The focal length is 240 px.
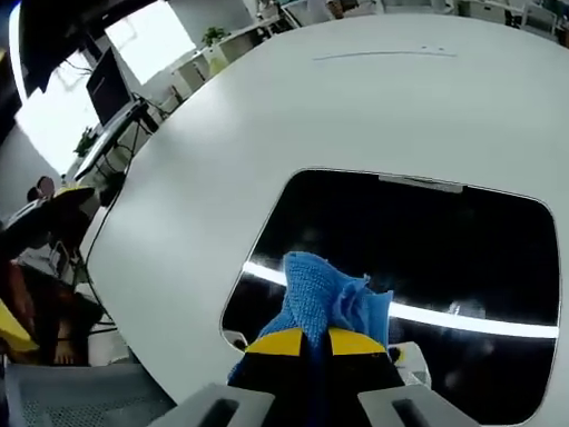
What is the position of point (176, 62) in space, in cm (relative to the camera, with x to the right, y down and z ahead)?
(-233.0, -319.4, 380.1)

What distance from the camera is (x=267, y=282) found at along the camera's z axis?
0.160m

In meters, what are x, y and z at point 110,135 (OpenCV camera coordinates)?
(-0.574, -0.262, 0.580)

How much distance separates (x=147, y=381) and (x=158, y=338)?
4.9 cm

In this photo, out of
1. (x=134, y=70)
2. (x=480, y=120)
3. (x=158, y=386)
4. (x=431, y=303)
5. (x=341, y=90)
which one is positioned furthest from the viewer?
(x=134, y=70)

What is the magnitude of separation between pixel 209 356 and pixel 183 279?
0.266 ft

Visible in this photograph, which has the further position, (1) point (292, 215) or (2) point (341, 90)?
(2) point (341, 90)

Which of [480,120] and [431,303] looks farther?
[480,120]

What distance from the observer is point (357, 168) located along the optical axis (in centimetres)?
19.2

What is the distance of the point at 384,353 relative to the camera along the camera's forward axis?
7.3 cm

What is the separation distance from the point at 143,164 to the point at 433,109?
58.1cm

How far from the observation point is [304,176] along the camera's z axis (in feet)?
0.685

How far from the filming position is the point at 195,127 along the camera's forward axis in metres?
0.442

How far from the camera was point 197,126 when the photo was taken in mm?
439

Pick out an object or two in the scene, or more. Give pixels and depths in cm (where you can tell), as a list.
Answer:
- blue cleaning cloth (329,294): 10.3 cm
- white table (267,121): 31.2 cm
- dark monitor (106,88)
- dark rectangular mirror (423,255)
- mesh office chair (67,421)

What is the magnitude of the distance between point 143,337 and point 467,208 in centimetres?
30.6

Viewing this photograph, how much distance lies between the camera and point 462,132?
0.169m

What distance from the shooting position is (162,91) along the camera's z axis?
390.7 centimetres
